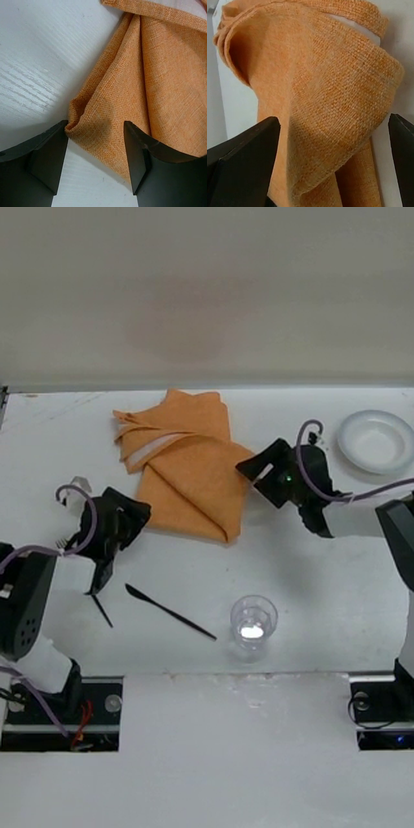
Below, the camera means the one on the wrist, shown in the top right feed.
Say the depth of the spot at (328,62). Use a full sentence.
Looking through the camera, the spot at (328,62) is about 14.3 centimetres away.
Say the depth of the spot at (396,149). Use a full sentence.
Looking through the camera, the spot at (396,149) is about 12.7 centimetres away.
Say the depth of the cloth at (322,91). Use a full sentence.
Looking through the camera, the cloth at (322,91) is about 14.3 centimetres away.
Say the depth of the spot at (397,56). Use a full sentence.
Looking through the camera, the spot at (397,56) is about 15.8 centimetres away.
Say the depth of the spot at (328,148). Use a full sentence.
Looking through the camera, the spot at (328,148) is about 13.8 centimetres away.
